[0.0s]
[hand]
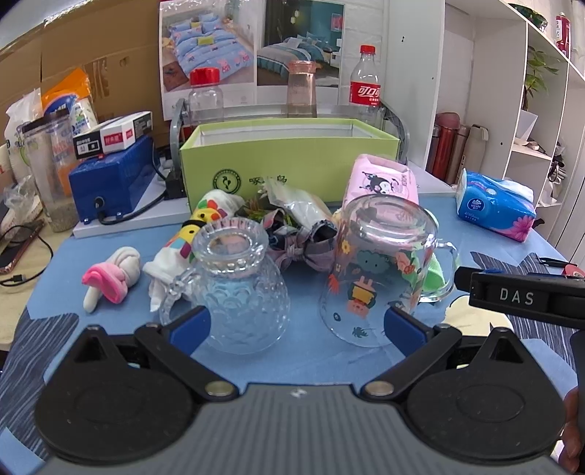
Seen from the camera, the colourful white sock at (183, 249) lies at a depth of 234mm.
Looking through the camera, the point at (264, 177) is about 324mm away.
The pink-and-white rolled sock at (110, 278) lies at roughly 209mm from the camera.
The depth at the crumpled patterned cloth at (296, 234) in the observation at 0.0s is 233mm.
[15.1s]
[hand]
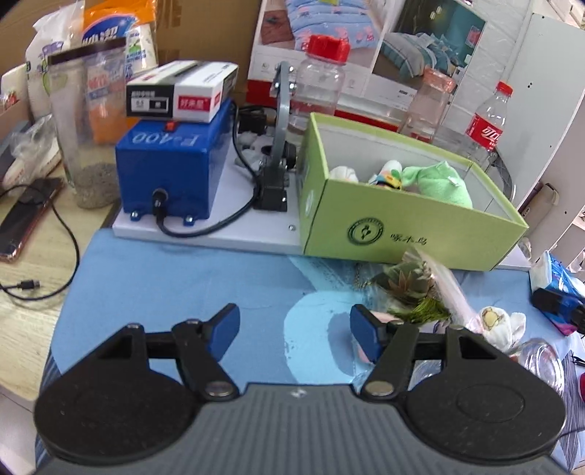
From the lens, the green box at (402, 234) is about 253mm away.
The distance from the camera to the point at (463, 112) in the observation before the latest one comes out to 674mm.
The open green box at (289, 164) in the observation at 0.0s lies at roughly 321mm from the camera.
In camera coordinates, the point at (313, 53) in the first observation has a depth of 505mm.
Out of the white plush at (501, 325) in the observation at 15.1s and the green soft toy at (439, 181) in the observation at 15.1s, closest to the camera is the white plush.
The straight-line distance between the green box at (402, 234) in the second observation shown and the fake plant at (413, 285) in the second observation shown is 55mm.
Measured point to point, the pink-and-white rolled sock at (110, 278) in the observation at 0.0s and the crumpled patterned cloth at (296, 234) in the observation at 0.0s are 182mm apart.
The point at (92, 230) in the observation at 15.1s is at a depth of 246mm.
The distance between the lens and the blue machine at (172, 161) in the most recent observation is 217mm.
